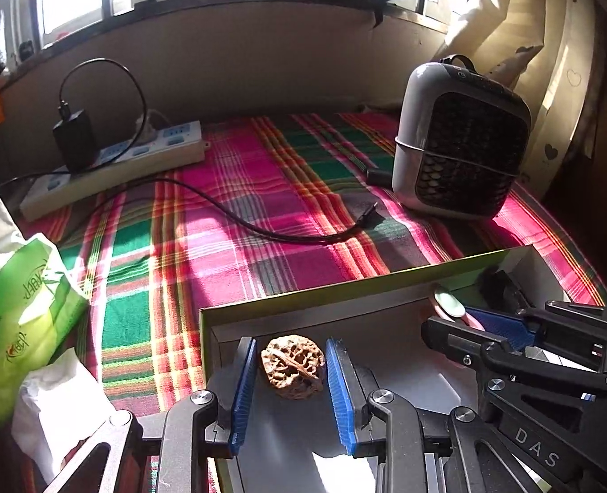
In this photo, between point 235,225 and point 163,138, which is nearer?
point 235,225

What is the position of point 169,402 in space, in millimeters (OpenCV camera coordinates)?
(-68, 78, 111)

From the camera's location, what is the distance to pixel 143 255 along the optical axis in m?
0.177

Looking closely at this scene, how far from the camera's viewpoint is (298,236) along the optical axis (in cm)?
19.8

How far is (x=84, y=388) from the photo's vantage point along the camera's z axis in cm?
9.5

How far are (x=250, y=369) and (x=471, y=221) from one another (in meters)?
0.236

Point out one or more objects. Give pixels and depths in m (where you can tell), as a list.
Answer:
- walnut (293,367): 0.099 m
- black charger (75,139): 0.208 m
- green tissue pack (19,324)
- white power strip (112,175): 0.237 m

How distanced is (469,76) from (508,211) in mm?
187

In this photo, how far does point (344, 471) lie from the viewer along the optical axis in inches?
3.65

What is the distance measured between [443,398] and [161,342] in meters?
0.161

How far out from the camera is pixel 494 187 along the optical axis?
0.623 ft

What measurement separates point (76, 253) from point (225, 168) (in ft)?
0.547

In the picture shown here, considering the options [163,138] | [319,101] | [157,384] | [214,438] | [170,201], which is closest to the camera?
[214,438]

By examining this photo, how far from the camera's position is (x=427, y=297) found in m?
0.162

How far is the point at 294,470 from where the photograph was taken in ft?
0.304

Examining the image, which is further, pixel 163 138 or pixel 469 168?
pixel 163 138

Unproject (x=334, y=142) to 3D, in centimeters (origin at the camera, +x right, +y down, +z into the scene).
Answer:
(3.9, -13.0, 32.2)

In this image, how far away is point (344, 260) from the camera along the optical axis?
183mm
